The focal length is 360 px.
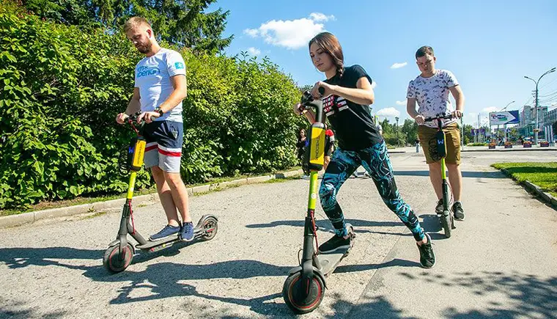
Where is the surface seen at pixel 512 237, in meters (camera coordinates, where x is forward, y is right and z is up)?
(3.94, 2.55, -0.85)

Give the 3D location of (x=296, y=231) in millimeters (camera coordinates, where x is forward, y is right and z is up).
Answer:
(4434, 220, -880)

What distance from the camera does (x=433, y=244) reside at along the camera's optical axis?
3.76 m

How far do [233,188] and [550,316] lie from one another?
22.8 feet

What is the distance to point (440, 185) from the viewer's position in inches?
182

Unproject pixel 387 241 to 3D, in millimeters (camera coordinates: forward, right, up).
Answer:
(3914, 1178, -888)

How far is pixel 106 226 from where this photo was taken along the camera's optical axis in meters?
4.89

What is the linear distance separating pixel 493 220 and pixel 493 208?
874 mm

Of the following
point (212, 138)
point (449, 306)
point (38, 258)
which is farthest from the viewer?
point (212, 138)

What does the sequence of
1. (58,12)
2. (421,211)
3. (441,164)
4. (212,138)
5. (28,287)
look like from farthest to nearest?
1. (58,12)
2. (212,138)
3. (421,211)
4. (441,164)
5. (28,287)

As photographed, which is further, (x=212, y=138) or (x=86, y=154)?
(x=212, y=138)

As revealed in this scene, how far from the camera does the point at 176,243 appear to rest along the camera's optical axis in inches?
138

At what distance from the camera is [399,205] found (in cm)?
298

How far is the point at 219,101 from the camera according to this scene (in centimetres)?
914

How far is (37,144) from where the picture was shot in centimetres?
539

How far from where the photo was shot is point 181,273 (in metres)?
3.08

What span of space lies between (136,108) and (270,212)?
2.67m

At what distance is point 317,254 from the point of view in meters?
2.70

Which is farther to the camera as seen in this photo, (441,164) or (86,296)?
(441,164)

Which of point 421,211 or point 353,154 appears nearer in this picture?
point 353,154

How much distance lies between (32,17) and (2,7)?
85 cm

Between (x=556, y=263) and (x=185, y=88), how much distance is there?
3652 mm

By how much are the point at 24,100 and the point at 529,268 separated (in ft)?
22.2
